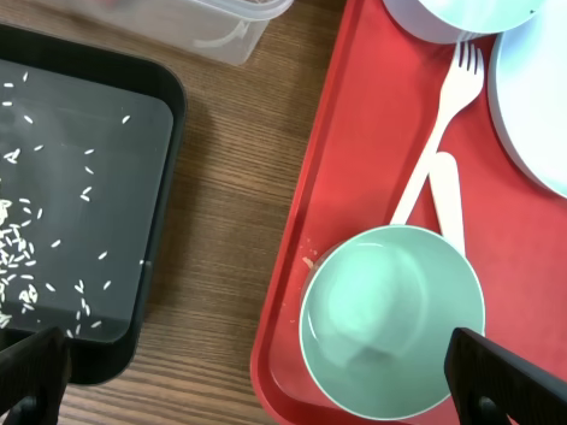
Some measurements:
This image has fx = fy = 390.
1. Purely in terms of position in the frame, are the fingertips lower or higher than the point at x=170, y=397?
higher
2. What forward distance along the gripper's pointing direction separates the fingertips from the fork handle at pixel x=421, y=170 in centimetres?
about 19.5cm
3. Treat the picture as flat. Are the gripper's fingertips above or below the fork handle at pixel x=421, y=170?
below
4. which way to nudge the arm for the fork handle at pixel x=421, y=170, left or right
right
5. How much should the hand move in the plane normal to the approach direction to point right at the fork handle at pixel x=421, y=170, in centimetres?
right: 11.7cm / down: 2.6cm
